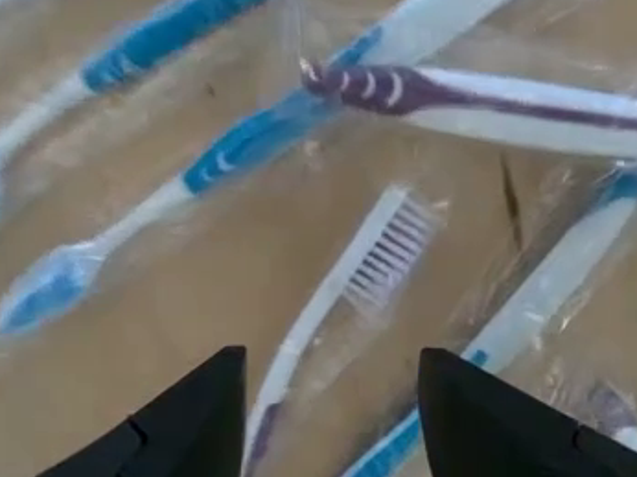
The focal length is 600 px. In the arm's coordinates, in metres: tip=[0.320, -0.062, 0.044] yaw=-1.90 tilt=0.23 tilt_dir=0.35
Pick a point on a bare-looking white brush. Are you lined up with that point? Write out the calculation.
Bare-looking white brush: pixel (324, 301)
Where the gripper would land: (341, 311)
Gap right in the picture ~ -0.004 m
Gap up in the picture ~ 0.003 m
Picture right, in the arm's axes = (cos(yaw), sin(yaw)) = (cos(-1.90), sin(-1.90)) = (-0.323, -0.946)
Picture up, in the arm's axes = (-sin(yaw), cos(yaw)) = (0.946, -0.323)
Move = gap right * picture right + gap up * picture up = -0.004 * (-0.323, -0.946) + 0.003 * (0.946, -0.323) = (0.004, 0.003) m
Goal = tip + move = (0.320, -0.062) + (0.004, 0.003) = (0.324, -0.059) m
Distance to move = sqrt(0.004**2 + 0.003**2) = 0.005 m
Lined up (within 0.02 m)? 0.005 < 0.02, so yes
